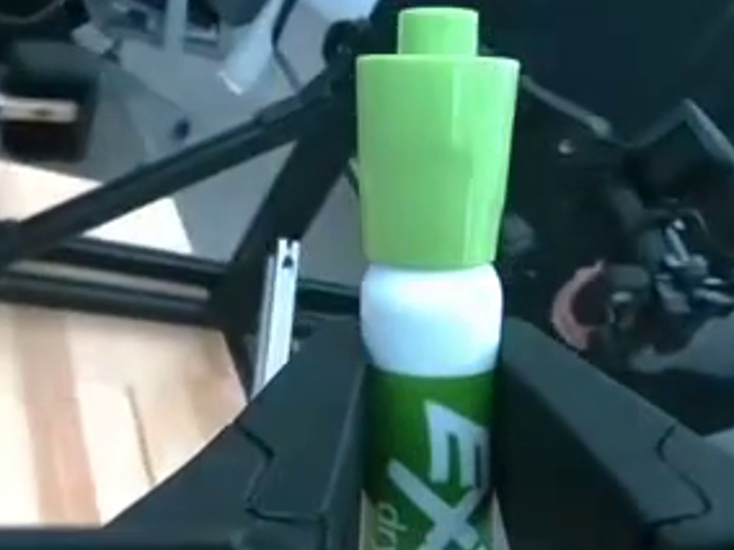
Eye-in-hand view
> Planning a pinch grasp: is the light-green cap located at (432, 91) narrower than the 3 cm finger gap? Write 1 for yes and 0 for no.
1
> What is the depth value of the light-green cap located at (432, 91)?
about 9 cm
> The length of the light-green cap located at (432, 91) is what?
about 3 cm
